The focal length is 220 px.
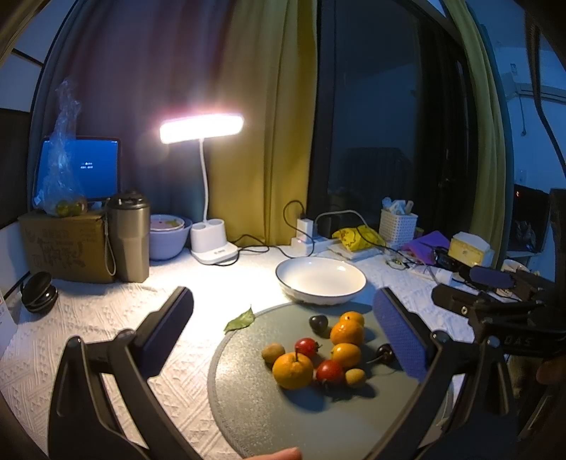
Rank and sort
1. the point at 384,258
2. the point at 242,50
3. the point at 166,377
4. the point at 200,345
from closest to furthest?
the point at 166,377 < the point at 200,345 < the point at 242,50 < the point at 384,258

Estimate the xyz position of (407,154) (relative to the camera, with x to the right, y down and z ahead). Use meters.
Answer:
(0.602, -0.358, 0.870)

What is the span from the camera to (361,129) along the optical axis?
69.8cm

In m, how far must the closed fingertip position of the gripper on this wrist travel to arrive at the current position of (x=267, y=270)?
0.35

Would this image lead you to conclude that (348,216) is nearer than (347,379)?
No

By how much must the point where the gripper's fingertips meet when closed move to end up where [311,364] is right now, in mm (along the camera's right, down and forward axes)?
(32, 110, 66)

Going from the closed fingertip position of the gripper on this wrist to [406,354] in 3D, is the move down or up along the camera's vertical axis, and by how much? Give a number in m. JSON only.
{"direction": "down", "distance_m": 0.018}

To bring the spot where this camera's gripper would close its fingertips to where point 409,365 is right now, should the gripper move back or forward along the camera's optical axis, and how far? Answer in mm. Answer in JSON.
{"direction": "back", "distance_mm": 67}

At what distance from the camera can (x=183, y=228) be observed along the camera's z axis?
45.7cm

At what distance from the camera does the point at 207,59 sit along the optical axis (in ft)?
1.33

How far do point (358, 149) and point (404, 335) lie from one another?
75.5 centimetres

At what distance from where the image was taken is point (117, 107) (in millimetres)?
365

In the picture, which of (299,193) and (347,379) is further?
(299,193)

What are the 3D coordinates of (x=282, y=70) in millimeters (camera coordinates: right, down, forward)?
(3, -401, 446)

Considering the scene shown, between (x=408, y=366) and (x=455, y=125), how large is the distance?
1.31 meters

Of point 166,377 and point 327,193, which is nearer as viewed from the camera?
point 166,377

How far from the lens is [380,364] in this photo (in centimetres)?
21.9

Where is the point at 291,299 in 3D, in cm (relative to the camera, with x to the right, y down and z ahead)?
(1.7, 12.6, 37.2)

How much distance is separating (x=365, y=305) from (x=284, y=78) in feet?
1.80

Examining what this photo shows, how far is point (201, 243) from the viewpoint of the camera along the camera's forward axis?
1.620 feet

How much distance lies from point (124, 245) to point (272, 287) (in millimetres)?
292

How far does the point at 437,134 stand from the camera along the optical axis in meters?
0.89

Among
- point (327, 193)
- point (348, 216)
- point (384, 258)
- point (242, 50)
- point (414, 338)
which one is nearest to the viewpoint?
point (414, 338)

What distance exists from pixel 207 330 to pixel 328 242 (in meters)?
0.43

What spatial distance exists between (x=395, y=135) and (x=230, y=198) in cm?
76.2

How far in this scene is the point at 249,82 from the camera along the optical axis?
16.45 inches

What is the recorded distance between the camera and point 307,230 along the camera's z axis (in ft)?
1.95
